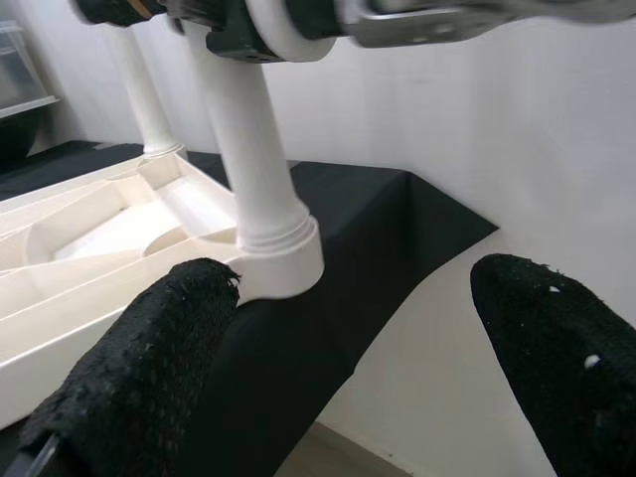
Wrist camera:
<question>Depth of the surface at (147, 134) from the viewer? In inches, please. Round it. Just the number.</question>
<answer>22</answer>
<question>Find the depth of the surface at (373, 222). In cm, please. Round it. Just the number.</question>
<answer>42</answer>
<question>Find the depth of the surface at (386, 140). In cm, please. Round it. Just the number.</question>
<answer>47</answer>
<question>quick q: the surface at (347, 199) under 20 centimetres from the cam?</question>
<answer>Nope</answer>
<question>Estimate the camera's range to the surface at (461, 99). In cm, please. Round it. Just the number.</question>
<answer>39</answer>
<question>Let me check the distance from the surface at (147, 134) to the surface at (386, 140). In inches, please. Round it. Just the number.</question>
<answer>13</answer>
